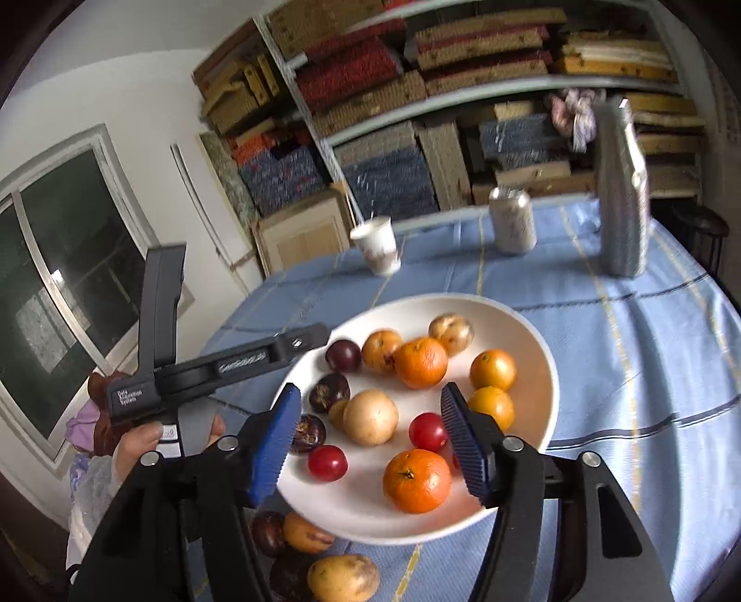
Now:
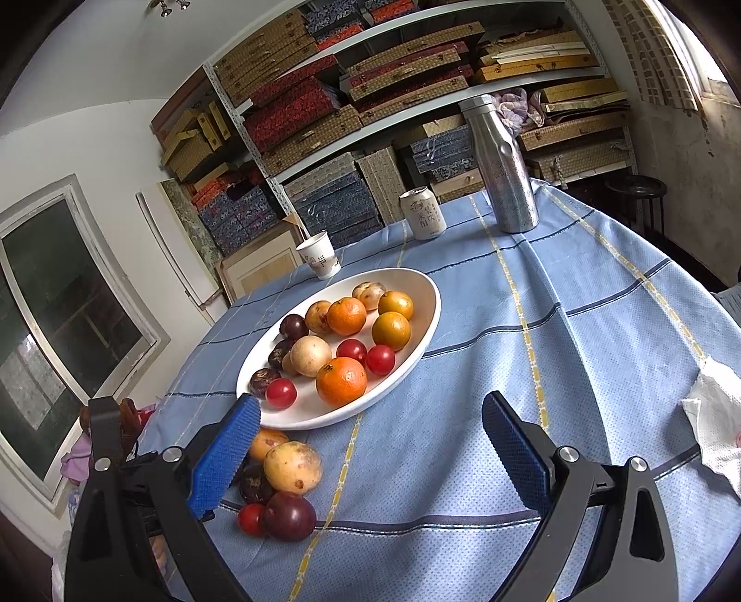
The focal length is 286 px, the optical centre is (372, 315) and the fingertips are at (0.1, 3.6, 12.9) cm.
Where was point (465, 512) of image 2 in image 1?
out of view
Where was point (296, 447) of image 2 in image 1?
[354, 570]
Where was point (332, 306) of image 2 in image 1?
[405, 349]
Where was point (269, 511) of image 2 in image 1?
out of view
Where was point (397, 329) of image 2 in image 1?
[499, 413]
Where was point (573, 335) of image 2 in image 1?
[681, 462]
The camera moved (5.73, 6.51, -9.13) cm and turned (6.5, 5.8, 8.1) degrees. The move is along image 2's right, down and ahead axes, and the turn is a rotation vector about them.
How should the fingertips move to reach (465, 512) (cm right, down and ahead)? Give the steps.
Match in image 1: out of view, so can't triangulate
Depth ≈ 13.0 cm
Right of the camera ≈ 5.3 cm
Down from the camera ≈ 11.4 cm
Offset = (right, down, depth) − fingertips = (5.3, 11.4, 13.0) − (0.1, 3.6, 12.9) = (5.2, 7.8, 0.1) cm
Between the fingers? no
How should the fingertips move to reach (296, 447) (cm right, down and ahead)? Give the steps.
Match in image 1: (354, 570)
Lens distortion: too large to triangulate
Depth ≈ 19.1 cm
Right of the camera ≈ -5.7 cm
Down from the camera ≈ 9.8 cm
Offset = (right, down, depth) − fingertips = (-5.7, 9.8, 19.1) − (0.1, 3.6, 12.9) = (-5.8, 6.2, 6.2) cm
Between the fingers? no
